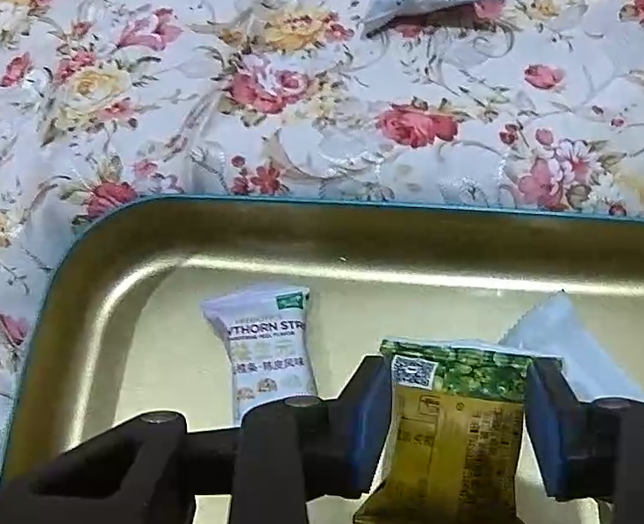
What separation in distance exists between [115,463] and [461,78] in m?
0.189

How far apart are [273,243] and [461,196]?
0.066 metres

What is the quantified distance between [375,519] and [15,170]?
177 millimetres

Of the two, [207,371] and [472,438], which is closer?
[472,438]

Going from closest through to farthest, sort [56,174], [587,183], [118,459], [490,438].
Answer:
[118,459] → [490,438] → [587,183] → [56,174]

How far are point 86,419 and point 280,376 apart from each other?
0.072 m

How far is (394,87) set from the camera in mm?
230

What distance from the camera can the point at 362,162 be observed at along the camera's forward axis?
0.676 ft

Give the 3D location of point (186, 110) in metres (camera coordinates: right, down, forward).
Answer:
(-0.050, -0.053, 0.230)

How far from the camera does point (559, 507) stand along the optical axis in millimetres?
184

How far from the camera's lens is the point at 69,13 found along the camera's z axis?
263 mm

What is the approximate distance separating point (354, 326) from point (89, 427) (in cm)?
9.9

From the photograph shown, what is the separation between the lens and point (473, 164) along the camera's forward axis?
0.203m

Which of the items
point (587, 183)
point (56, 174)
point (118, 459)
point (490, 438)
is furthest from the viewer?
point (56, 174)

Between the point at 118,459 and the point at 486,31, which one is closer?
the point at 118,459

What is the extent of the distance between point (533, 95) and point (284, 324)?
121 millimetres

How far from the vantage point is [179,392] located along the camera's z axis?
21.5 centimetres

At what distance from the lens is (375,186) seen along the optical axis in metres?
0.206

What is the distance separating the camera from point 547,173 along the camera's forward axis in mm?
200

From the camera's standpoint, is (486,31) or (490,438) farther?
(486,31)

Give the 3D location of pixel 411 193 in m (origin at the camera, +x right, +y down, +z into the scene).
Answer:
(0.028, -0.022, 0.206)

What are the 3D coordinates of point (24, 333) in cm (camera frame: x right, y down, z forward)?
(-11.5, 2.8, 23.1)

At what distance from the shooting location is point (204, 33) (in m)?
0.250
